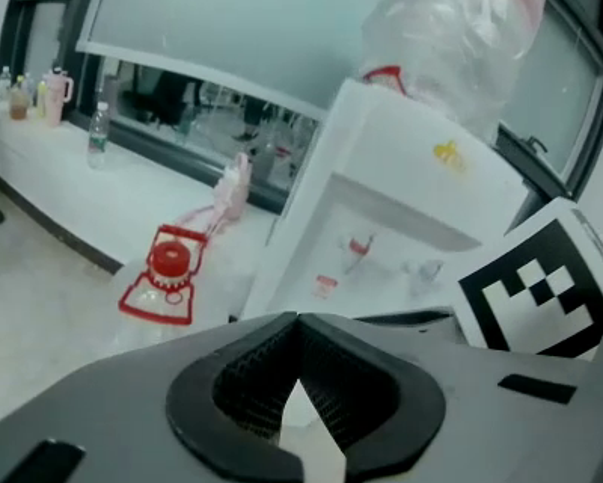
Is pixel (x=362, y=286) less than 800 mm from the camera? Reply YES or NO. YES
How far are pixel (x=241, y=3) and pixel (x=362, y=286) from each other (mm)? About 964 mm
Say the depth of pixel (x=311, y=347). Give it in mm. About 99 mm
